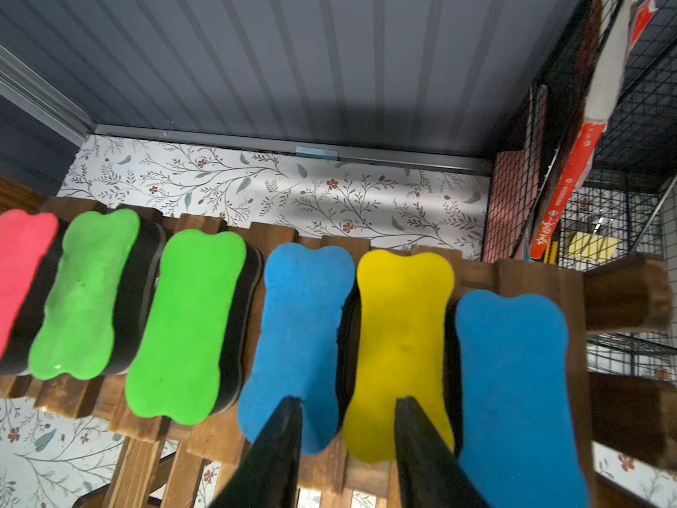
(1) Say which is nearer to the lens: the yellow eraser at pixel 401,329 or the spot at 34,164.
Solution: The yellow eraser at pixel 401,329
(2) Report the depth value at the spot at 545,295. Give it in millimetres.
Solution: 120 mm
(3) The spot at 469,242 closer than the spot at 251,321?
Solution: No
(4) When you look at this photo, can you tell me which of the two, the spot at 645,424 or the spot at 353,486, is positioned farther away from the camera that took it?
Solution: The spot at 353,486
